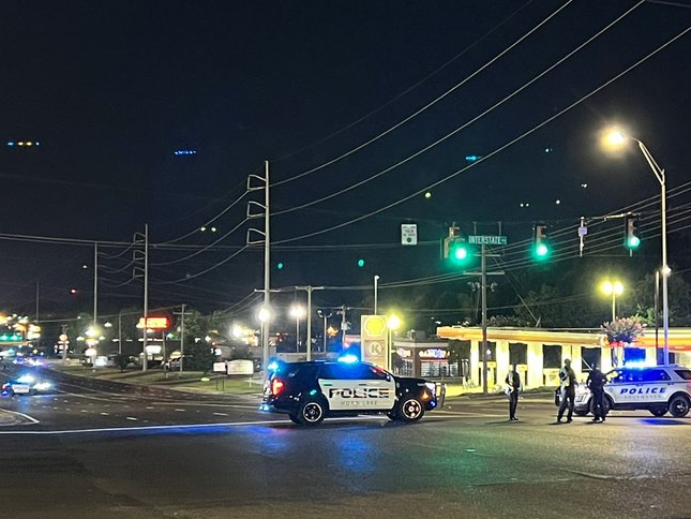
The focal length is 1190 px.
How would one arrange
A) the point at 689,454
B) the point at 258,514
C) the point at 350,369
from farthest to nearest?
the point at 350,369 > the point at 689,454 > the point at 258,514

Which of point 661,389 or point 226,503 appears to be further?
point 661,389

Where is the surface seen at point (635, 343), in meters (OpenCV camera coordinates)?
(16.59, 4.81, 67.01)

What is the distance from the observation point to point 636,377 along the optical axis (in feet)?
116

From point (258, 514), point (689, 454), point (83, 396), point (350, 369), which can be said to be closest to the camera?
point (258, 514)

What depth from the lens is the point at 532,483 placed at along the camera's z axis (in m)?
16.4

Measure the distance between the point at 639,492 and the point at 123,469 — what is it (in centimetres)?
872

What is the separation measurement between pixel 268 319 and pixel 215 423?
2206cm

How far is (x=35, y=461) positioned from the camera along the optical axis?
21430mm

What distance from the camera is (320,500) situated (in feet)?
49.9

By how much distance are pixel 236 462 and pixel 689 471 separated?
7.63 m

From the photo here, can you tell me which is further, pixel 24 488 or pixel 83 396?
pixel 83 396

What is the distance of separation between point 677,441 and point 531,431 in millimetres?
4570

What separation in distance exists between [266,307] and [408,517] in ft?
145

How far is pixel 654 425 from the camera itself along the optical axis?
29.5 m

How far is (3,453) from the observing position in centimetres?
2355

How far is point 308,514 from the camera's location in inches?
551

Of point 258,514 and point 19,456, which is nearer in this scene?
point 258,514

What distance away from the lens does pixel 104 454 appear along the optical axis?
22995mm

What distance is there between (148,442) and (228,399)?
119ft

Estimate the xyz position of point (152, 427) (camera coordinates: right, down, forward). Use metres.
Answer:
(-5.31, 4.63, 33.16)

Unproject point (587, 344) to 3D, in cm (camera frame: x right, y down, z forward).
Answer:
(1633, 575, 7925)

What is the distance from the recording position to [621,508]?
13.8 metres
